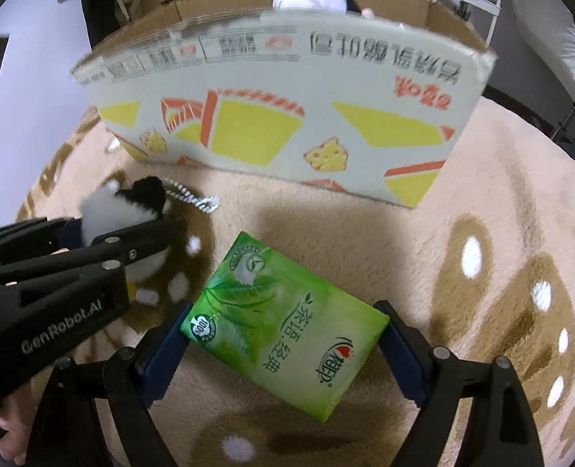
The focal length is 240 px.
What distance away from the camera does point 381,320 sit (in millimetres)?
88

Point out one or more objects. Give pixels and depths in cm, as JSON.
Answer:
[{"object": "green tissue pack", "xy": [284, 325], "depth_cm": 8.8}]

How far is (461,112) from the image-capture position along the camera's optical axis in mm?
72

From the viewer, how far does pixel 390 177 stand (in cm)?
12.6

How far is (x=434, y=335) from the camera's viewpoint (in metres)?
0.116

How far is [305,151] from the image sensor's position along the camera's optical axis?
0.129m

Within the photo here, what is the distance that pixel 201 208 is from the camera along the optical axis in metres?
0.161

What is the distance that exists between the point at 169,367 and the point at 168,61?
0.445 feet

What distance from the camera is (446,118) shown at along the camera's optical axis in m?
0.078

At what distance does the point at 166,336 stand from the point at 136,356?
1.6cm

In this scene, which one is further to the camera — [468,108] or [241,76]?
[241,76]

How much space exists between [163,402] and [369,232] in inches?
6.86

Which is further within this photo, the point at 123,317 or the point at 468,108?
the point at 123,317

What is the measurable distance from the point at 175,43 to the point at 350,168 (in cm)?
11.3

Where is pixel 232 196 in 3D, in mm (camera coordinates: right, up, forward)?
(-37, 25, 162)

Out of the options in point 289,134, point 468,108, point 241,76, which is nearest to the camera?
point 468,108

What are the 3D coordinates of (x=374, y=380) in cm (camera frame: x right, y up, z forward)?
(4.9, -8.1, 11.2)

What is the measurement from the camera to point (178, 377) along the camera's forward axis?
0.122 metres
